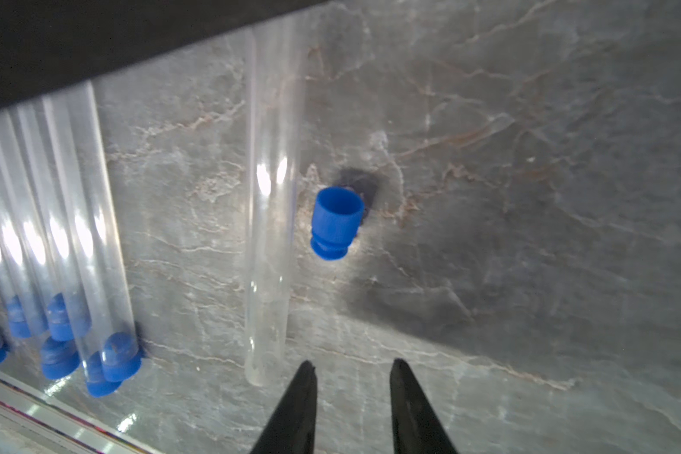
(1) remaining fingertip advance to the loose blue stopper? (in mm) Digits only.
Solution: 13
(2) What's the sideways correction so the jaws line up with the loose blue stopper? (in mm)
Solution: 5 left
